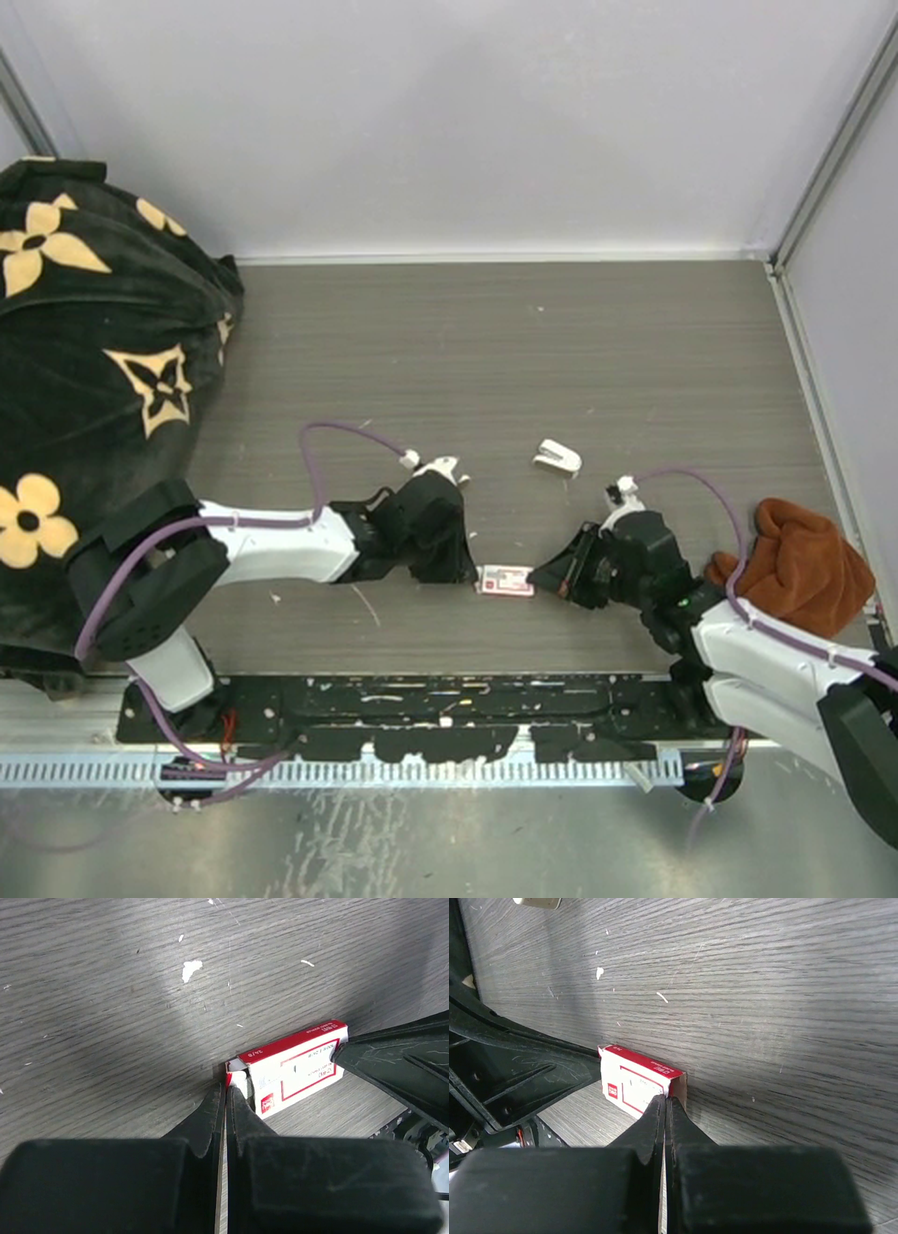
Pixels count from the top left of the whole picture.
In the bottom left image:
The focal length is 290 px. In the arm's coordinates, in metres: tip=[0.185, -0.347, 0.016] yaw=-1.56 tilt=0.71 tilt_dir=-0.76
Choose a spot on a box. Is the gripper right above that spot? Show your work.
Box: at (302, 1068)
Spot straight below the gripper: (221, 1088)
Offset right in the picture: about 0.045 m
Offset up in the picture: about 0.007 m
Picture right, in the arm's axes = (cos(yaw), sin(yaw)) = (cos(-1.56), sin(-1.56)) = (0.011, -1.000)
Picture up, in the arm's axes = (-sin(yaw), cos(yaw)) = (1.000, 0.011)
Move = offset right * picture right + offset up * picture up = 0.045 * (0.011, -1.000) + 0.007 * (1.000, 0.011) = (0.007, -0.045) m
Target = tip + move = (0.185, -0.347) + (0.007, -0.045) = (0.192, -0.392) m
Distance to move = sqrt(0.007^2 + (-0.045)^2) = 0.046 m
Lined up (within 0.02 m)? 0.046 >= 0.02, so no
